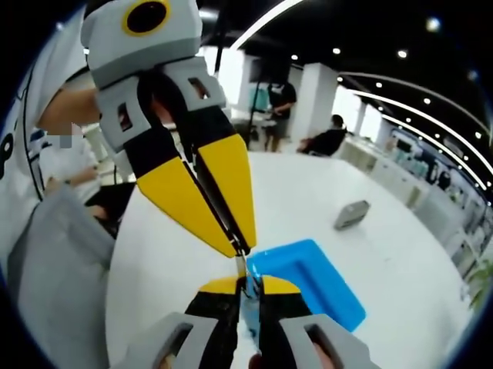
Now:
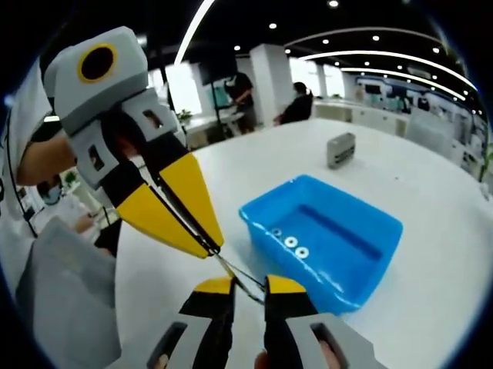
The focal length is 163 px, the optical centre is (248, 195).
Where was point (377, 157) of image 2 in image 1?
[380, 230]
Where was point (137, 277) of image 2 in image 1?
[134, 269]
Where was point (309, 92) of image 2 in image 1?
[344, 127]
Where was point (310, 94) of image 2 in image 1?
[344, 130]
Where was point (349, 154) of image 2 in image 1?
[357, 220]
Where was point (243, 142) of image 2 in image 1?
[267, 161]
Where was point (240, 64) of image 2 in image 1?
[292, 74]
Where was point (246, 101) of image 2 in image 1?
[283, 114]
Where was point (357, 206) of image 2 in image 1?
[340, 284]
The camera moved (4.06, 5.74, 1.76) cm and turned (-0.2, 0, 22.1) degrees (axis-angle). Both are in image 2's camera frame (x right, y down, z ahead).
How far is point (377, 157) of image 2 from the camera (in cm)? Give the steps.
Same point in image 1: (380, 230)
Lens distortion: too large to triangulate
Depth ≈ 36.5 cm
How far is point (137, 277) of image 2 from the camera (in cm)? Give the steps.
Same point in image 1: (134, 269)
Lens distortion: too large to triangulate
Depth ≈ 18.2 cm
